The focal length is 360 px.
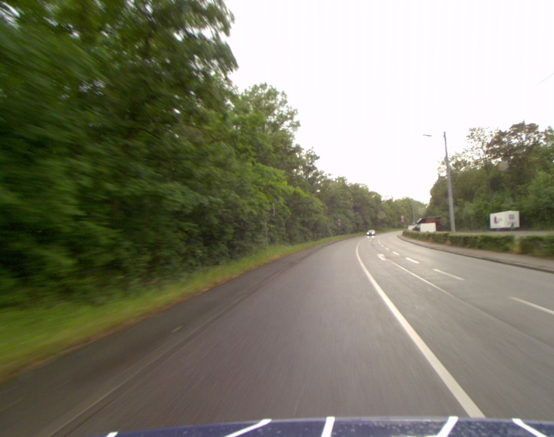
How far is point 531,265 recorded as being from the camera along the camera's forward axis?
40.8 feet

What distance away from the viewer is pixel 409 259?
1846cm

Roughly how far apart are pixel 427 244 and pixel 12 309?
93.9ft

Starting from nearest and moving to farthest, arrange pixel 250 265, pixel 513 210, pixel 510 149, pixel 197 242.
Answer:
pixel 250 265, pixel 197 242, pixel 513 210, pixel 510 149

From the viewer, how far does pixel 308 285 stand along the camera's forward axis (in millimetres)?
11367

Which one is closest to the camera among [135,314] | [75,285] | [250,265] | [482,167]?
[135,314]

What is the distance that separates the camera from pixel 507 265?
43.5 ft

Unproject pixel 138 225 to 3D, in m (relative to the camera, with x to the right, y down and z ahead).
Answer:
(-4.32, 0.26, 12.56)

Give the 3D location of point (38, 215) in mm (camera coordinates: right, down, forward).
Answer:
(-4557, -30, 7953)

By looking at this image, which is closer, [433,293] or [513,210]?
[433,293]

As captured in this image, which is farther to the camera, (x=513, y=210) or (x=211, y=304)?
(x=513, y=210)

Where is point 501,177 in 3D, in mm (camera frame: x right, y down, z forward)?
(42741, -7854, 63306)

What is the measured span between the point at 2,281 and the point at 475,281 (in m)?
11.8

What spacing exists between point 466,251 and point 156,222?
55.6ft

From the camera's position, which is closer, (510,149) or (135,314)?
(135,314)

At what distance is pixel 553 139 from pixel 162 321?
8056 centimetres

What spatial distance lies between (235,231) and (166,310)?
12.2 m

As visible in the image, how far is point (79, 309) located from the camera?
30.1 ft

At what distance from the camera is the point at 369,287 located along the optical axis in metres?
10.3

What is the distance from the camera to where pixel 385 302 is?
8.08m

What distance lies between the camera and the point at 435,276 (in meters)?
11.8

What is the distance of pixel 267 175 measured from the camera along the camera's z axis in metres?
19.6

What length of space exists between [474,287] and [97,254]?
32.6 feet
